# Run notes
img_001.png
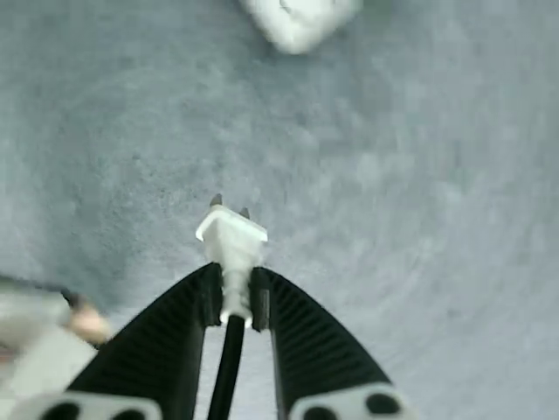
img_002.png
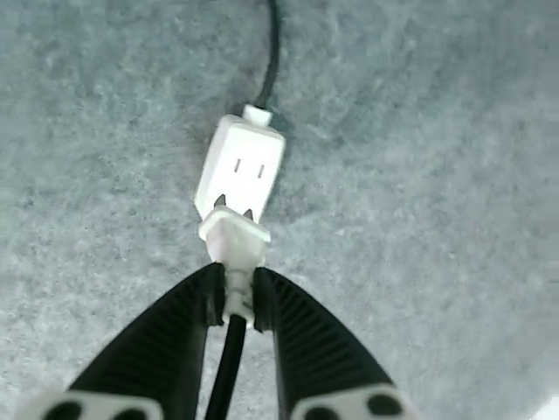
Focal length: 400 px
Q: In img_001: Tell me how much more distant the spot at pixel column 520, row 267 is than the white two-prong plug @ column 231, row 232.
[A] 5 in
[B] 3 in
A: [B]
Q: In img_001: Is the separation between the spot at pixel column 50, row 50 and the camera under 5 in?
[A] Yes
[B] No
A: [B]
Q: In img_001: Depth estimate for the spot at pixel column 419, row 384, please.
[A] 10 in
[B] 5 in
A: [A]
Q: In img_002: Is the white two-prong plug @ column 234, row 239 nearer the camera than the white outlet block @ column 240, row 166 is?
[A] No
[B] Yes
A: [B]
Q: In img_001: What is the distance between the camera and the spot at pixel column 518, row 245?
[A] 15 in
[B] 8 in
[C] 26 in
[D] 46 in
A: [B]
